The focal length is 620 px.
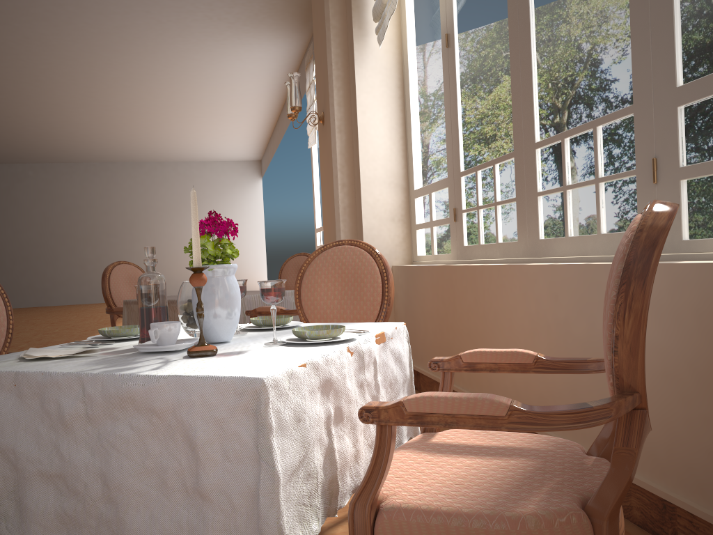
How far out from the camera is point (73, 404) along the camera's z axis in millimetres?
1080

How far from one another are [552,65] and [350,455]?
6.30 feet

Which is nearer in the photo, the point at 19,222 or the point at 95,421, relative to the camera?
the point at 95,421

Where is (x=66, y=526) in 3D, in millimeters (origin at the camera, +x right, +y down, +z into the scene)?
(-519, 450, 1106)

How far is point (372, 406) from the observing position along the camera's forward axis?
1.04 m

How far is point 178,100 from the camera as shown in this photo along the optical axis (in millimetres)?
11549

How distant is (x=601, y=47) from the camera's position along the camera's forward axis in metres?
2.18

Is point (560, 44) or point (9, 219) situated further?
point (9, 219)

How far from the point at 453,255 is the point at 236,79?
7.92 metres

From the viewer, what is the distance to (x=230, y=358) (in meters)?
1.16

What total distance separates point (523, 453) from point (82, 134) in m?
14.7

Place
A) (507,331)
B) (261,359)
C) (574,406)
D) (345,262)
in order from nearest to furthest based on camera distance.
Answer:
(574,406) < (261,359) < (345,262) < (507,331)

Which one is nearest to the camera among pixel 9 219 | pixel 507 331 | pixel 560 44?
pixel 560 44

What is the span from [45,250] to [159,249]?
9.99ft

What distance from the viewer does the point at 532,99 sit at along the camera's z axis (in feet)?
8.69

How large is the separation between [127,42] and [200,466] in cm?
879

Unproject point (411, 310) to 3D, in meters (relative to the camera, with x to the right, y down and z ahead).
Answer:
(0.36, 0.23, 3.97)

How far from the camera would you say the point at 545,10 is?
8.29ft

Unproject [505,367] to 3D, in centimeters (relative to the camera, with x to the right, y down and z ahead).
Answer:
(34, 21, 143)

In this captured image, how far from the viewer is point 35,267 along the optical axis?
17.2 meters

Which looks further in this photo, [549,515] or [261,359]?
[261,359]

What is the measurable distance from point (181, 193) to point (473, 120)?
15974mm

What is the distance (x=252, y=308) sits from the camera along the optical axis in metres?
3.62
